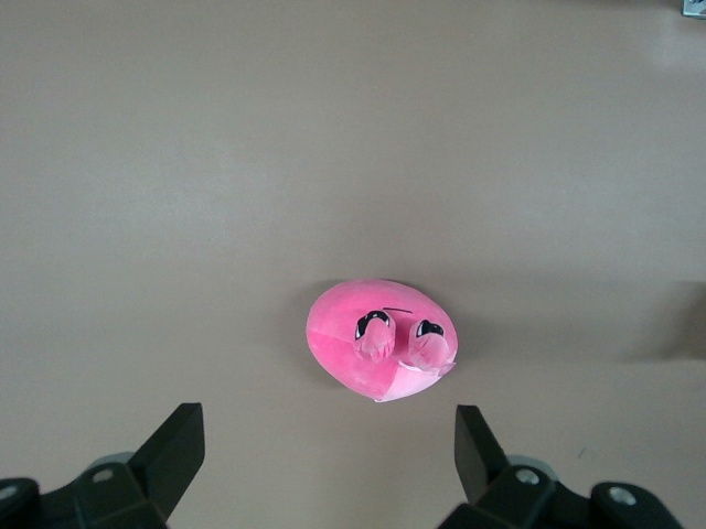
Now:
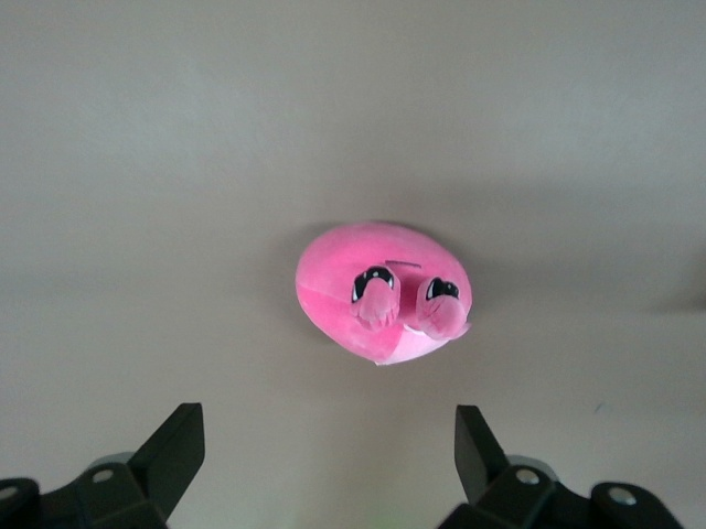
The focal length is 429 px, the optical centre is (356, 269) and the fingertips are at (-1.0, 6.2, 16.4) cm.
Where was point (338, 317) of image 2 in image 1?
[342, 356]
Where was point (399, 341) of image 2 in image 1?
[395, 376]
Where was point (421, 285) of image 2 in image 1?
[413, 326]
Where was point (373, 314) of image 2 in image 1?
[373, 346]
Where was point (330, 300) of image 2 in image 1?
[336, 341]
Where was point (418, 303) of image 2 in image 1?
[410, 341]
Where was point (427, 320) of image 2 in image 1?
[417, 353]
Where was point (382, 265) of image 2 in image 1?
[380, 309]
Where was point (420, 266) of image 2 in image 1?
[412, 312]
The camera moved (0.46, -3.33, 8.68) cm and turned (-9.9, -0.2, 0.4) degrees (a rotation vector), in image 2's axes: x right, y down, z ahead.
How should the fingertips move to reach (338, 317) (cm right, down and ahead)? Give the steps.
Match in image 1: (342, 356)
Lens distortion: small
With the camera's turn undone = (342, 356) rotated by (9.9, 0.2, -0.4) degrees = (344, 281)
Disparity in y = 281 - 317 = -36 px
Pixels from centre = 281 - 269 = 12 px
Depth = (focal length * move down - pixels from centre * move ahead) / disparity = (429 * (-3.33) - 12 * 8.68) / (-36) = (-1428.57 - 104.16) / (-36) = -1532.73 / (-36) = 42.6 cm
Right of the camera = (x - centre x) * depth / focal length = (338 - 356) * 42.6 / 429 = -1.8 cm
Down from the camera = (y - centre y) * depth / focal length = (317 - 269) * 42.6 / 429 = 4.8 cm
Offset = (right, down, depth) - fingertips = (-1.8, 4.8, 42.6) - (-1.0, 6.2, 16.4) = (-0.8, -1.4, 26.2) cm
Would the fingertips close on that exact spot? no
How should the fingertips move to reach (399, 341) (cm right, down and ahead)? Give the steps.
Match in image 1: (395, 376)
Lens distortion: small
With the camera's turn undone = (395, 376) rotated by (9.9, 0.2, -0.4) degrees = (396, 300)
Disparity in y = 300 - 341 = -41 px
Pixels from centre = 300 - 269 = 31 px
Depth = (focal length * move down - pixels from centre * move ahead) / disparity = (429 * (-3.33) - 31 * 8.68) / (-41) = (-1428.57 - 269.08) / (-41) = -1697.65 / (-41) = 41.4 cm
Right of the camera = (x - centre x) * depth / focal length = (399 - 356) * 41.4 / 429 = 4.1 cm
Down from the camera = (y - centre y) * depth / focal length = (341 - 269) * 41.4 / 429 = 6.9 cm
Offset = (right, down, depth) - fingertips = (4.1, 6.9, 41.4) - (-1.0, 6.2, 16.4) = (5.1, 0.7, 25.0) cm
Would the fingertips close on that exact spot? no
